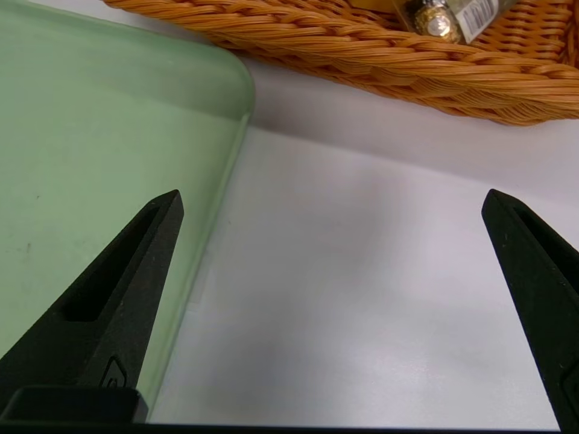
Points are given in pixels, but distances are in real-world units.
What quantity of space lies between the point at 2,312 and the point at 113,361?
216mm

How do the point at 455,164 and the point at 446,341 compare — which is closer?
the point at 446,341

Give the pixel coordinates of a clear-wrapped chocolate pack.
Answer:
(452, 15)

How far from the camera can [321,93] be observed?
0.844 feet

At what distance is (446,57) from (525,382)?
7.02 inches

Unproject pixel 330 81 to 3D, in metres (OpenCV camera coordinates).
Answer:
(0.027, -0.090, 0.259)

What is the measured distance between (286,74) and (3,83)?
0.19m

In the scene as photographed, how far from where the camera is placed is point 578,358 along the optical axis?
0.238 ft

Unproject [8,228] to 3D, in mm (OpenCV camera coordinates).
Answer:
(-176, 7, 246)

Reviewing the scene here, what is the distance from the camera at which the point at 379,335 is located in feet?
0.73

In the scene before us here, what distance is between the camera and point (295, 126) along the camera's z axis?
25.3cm

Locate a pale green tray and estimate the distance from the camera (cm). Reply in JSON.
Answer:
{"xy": [29, 150], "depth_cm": 25.6}

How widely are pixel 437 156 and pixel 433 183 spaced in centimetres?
1.8

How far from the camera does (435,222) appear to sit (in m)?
0.23

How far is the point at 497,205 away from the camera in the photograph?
0.11m

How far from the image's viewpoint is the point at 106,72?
26.6 centimetres

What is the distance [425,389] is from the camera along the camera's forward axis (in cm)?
21.4

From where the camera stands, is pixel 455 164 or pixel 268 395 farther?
pixel 455 164

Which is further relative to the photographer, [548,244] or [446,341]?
[446,341]
